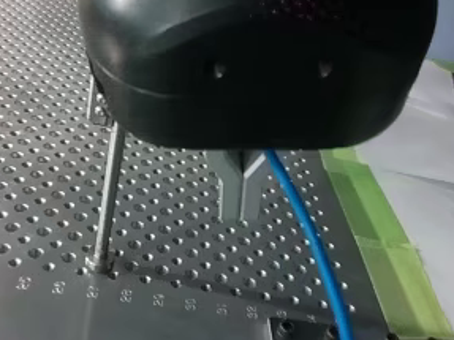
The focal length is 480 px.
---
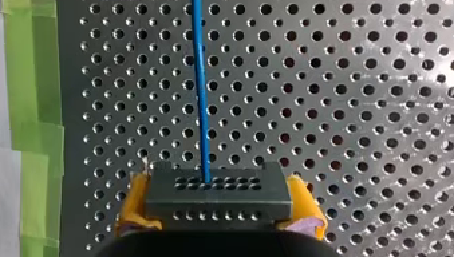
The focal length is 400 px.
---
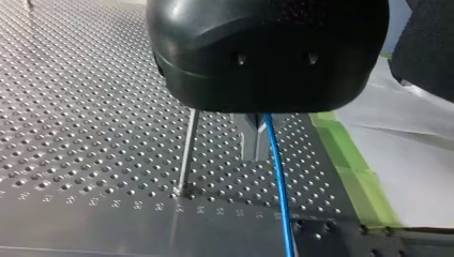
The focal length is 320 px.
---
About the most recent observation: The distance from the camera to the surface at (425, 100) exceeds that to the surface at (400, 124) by 15.5cm.
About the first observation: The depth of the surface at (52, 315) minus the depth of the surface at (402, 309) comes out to -7.6cm.
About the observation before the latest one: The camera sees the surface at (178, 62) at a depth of 32.9cm.
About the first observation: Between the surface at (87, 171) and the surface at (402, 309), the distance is 25.4cm.
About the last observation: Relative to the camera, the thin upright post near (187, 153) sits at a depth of 30.6cm.
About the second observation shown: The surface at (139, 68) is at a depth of 33.4cm.
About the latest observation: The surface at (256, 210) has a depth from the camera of 33.5cm.
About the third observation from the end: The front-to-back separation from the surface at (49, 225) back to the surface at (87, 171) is 5.7cm.
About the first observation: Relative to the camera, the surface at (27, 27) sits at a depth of 57.4cm.
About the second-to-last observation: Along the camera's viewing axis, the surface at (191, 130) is 33.9cm out.
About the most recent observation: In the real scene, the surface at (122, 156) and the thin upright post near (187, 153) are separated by 9.6cm, point to point.
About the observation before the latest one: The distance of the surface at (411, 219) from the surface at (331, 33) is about 16.1cm.
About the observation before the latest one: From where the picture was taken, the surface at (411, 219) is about 32.8cm away.
